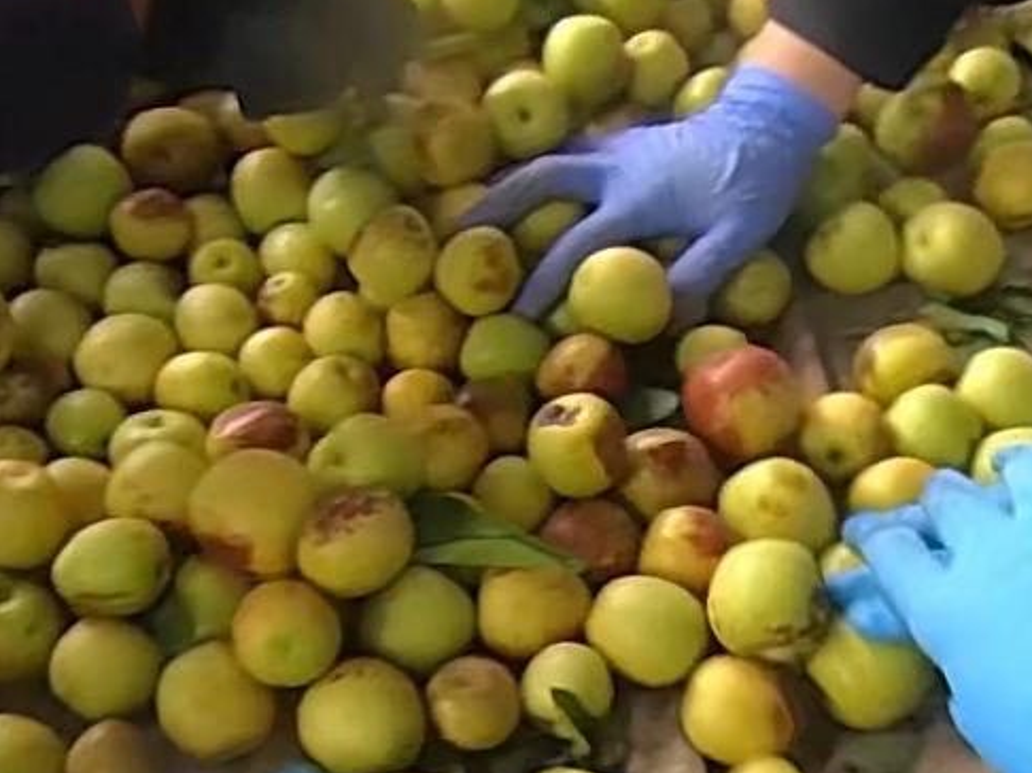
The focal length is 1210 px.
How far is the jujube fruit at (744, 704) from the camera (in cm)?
39.1
